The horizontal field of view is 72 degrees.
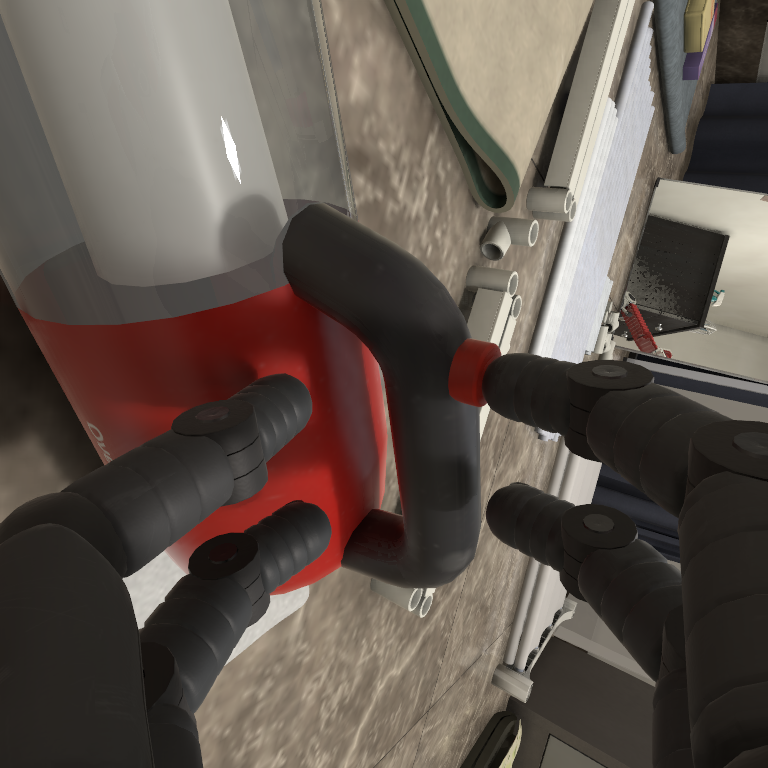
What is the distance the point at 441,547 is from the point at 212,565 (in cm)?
6.9

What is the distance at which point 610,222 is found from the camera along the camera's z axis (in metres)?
0.82

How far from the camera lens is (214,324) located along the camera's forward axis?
0.13 meters

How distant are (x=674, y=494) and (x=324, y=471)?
0.11 meters

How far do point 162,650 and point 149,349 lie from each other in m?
0.07

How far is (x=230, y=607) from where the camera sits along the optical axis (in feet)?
0.36

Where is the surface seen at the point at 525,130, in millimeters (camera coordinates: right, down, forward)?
(108, -194, 404)

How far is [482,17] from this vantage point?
35.2cm

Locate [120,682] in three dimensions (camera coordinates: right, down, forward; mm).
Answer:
(-27, 30, 53)

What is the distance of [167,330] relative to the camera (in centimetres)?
12.6

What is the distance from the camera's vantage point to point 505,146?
0.39m

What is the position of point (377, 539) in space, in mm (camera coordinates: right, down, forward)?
(-2, 55, 187)

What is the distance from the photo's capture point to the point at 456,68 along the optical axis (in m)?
0.34

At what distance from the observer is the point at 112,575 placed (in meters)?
0.07

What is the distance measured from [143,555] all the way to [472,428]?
0.276 feet

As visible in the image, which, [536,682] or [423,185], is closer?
[423,185]

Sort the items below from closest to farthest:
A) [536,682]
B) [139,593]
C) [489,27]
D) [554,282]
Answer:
[139,593] → [489,27] → [554,282] → [536,682]

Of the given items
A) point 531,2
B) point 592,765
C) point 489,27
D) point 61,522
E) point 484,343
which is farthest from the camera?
point 592,765

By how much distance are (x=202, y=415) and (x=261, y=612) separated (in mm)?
52

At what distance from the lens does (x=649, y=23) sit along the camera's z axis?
2.523 ft

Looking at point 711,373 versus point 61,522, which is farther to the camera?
point 711,373

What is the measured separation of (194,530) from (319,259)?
0.10 meters

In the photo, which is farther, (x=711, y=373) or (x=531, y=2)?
(x=711, y=373)
